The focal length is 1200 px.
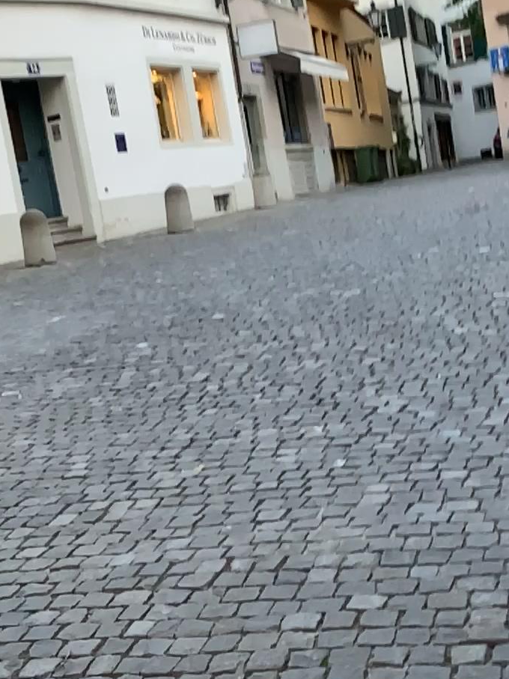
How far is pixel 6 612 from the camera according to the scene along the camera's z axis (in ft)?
12.5

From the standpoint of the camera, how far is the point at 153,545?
4239 millimetres

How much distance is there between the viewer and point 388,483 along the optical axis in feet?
14.5

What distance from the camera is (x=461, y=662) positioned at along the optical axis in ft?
9.62

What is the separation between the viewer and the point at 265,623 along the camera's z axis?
3.39 meters
